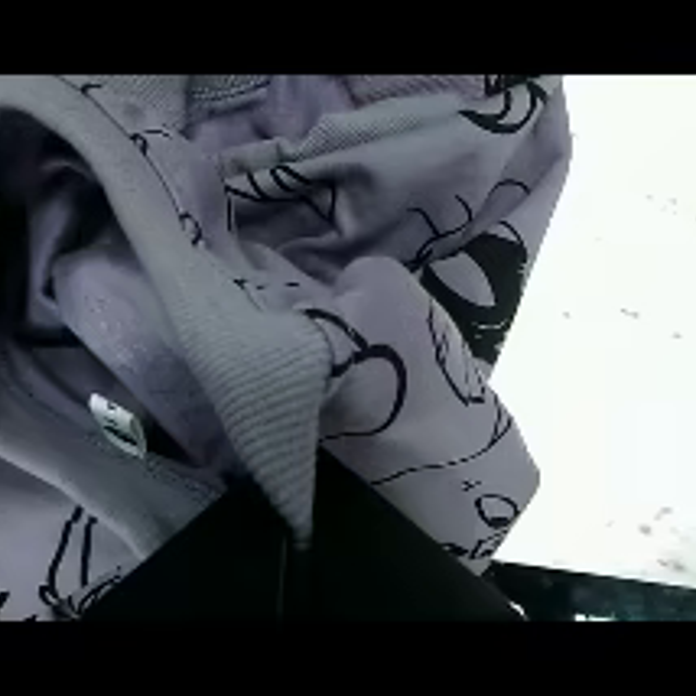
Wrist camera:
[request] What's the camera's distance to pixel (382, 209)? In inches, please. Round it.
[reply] Roughly 11 in from the viewpoint.
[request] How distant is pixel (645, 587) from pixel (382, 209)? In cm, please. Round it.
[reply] Best guess: 20 cm.
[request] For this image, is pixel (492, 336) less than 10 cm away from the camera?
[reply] no
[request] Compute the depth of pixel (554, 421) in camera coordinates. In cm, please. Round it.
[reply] The camera is 32 cm from pixel (554, 421).
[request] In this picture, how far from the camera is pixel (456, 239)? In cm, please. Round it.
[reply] Somewhere near 28 cm.
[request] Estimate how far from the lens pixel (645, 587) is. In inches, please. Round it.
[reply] Close to 13 in.
